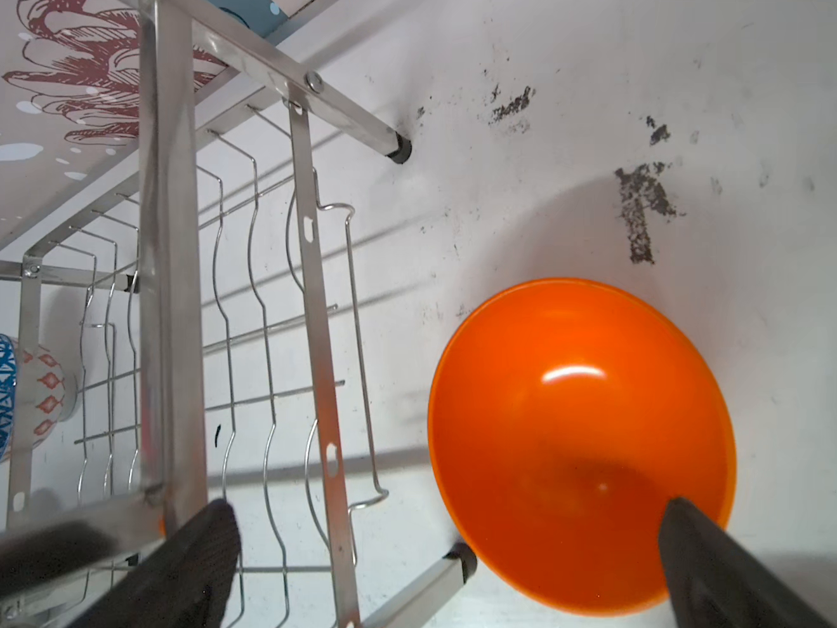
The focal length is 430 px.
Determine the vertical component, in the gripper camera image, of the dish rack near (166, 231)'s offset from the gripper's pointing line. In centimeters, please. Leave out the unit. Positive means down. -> -4.1
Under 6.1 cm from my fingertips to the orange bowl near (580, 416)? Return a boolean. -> False
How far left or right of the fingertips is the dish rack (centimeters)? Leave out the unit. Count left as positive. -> 8.3
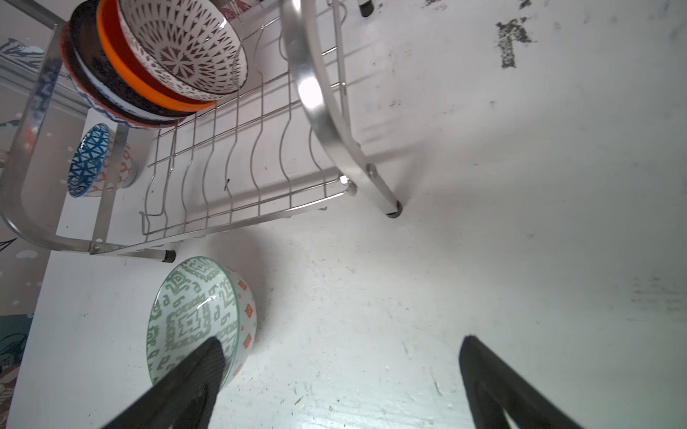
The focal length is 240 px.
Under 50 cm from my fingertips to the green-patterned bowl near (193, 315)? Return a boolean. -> True
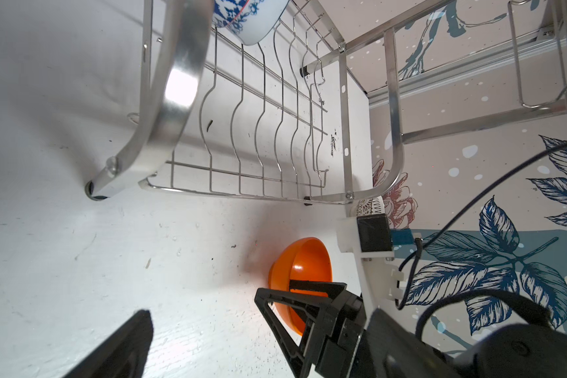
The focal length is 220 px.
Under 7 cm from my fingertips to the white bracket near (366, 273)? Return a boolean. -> False
